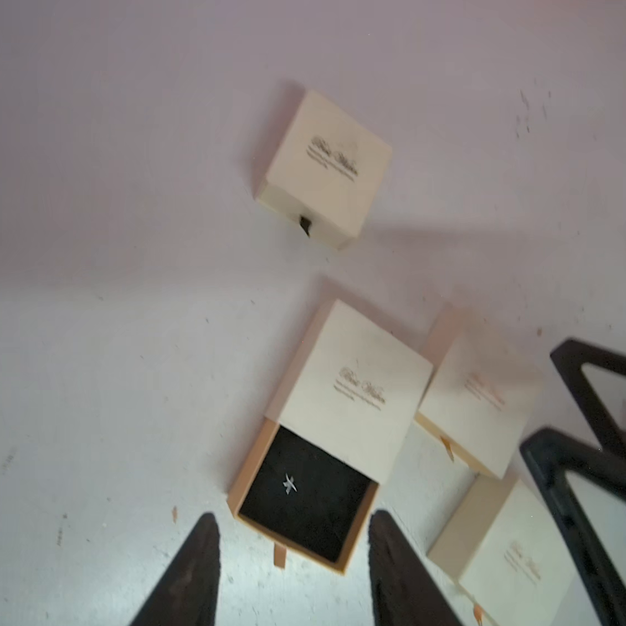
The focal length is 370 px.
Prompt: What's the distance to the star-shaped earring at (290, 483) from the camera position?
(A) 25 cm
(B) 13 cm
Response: A

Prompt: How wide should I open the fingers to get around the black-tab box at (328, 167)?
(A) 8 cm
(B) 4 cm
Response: A

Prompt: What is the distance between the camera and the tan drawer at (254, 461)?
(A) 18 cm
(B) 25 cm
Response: B

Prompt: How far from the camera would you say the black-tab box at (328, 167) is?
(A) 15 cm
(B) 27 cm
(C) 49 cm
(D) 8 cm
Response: B

